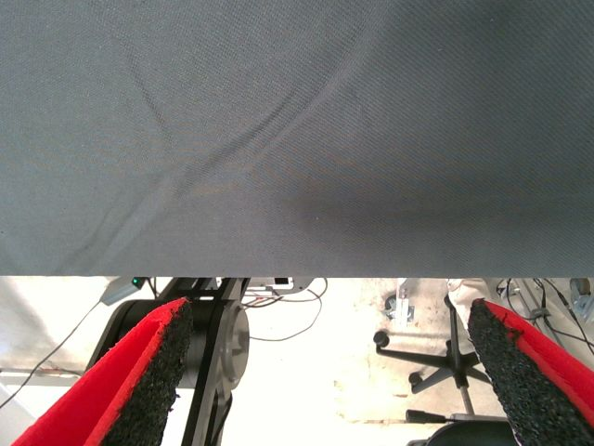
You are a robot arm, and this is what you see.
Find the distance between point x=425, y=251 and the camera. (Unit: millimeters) Relative to the camera, point x=425, y=251 sits at a depth of 165 millimeters.
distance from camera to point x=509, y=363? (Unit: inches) Along the camera's viewing axis, point x=509, y=363 is 3.2 inches out.
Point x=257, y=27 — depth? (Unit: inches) The camera is separated from point x=257, y=27 by 4.4 inches.
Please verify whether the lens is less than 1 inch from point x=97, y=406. no
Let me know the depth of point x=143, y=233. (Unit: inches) Point x=143, y=233 lies at roughly 6.7 inches from the camera.
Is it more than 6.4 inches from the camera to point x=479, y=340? no
